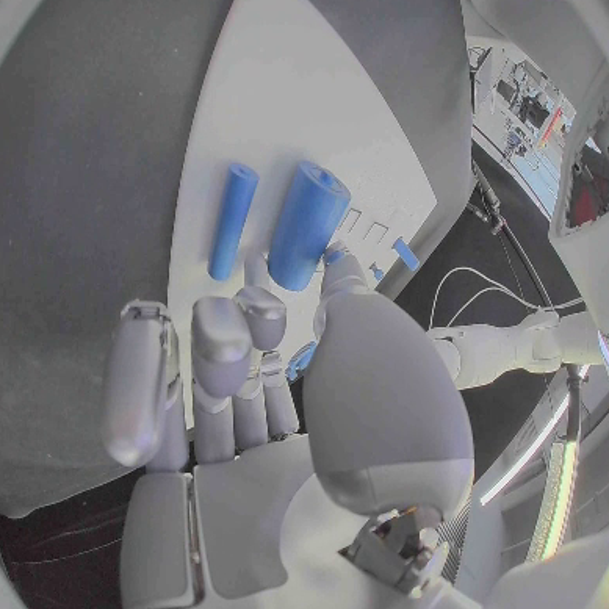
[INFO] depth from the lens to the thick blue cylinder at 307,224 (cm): 11.4
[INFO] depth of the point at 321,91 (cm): 8.8
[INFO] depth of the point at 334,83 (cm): 8.8
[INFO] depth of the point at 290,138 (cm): 9.8
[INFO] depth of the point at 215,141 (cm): 7.6
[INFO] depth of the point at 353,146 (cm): 12.7
